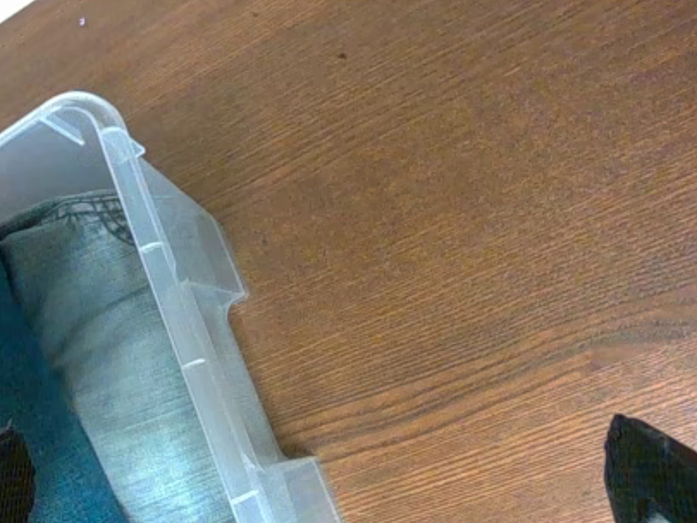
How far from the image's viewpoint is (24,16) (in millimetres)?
431

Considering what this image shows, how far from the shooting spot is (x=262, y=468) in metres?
0.21

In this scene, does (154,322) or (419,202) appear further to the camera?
(419,202)

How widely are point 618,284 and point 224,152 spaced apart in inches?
9.78

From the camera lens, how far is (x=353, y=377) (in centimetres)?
32.7

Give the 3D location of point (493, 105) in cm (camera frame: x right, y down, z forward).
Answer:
(8.4, -9.2, 33.6)

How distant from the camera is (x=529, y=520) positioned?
0.30 meters

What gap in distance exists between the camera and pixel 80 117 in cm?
24.2

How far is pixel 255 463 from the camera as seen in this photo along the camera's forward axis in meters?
0.20

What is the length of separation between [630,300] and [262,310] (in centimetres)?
20.4

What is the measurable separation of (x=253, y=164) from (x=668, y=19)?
9.93 inches

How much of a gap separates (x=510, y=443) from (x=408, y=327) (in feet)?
0.26

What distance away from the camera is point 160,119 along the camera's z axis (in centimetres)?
38.5

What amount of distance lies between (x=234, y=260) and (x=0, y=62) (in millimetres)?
278

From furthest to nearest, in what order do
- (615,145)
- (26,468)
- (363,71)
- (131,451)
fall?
(363,71)
(615,145)
(131,451)
(26,468)

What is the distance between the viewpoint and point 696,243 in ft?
0.99

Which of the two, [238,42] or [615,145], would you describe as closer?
[615,145]

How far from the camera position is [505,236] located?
32.2 centimetres

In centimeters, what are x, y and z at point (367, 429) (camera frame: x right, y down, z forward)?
(1.0, 9.5, 32.1)

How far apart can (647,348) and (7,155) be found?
328mm

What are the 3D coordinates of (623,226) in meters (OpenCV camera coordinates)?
(0.145, -0.019, 0.311)

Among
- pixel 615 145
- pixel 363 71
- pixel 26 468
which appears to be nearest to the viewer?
pixel 26 468

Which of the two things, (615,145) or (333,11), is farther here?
(333,11)
